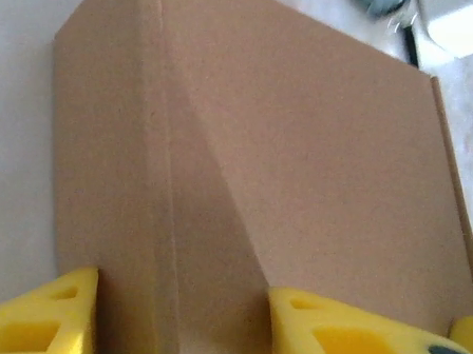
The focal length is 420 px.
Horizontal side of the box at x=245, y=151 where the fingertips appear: left
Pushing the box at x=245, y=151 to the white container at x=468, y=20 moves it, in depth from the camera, farther
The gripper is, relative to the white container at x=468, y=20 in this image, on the left.
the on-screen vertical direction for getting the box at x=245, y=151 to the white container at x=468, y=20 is up
